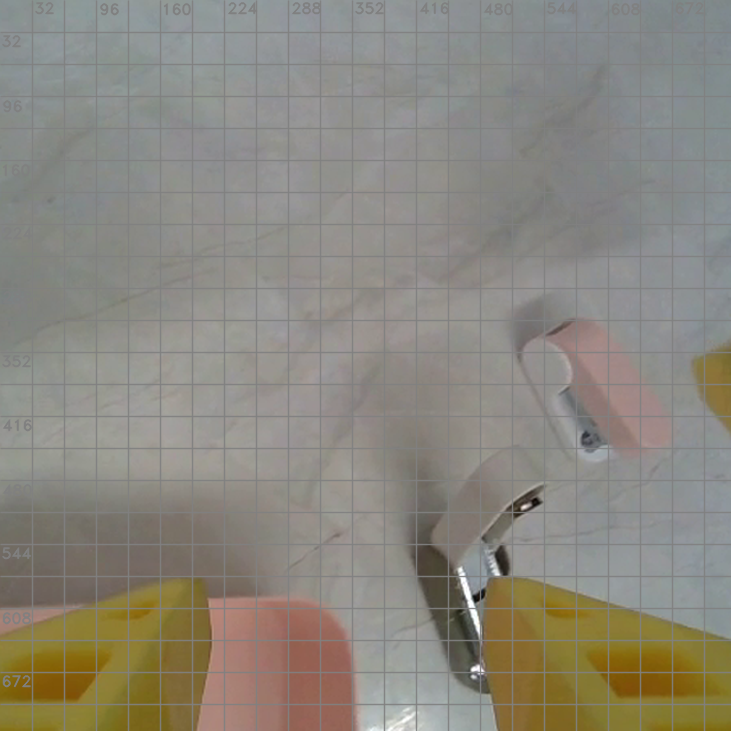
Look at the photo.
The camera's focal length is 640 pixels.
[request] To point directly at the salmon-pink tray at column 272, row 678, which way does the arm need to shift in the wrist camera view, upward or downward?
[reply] down
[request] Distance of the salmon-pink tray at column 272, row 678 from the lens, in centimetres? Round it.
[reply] 22 cm
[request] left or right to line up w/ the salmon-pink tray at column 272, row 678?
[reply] left
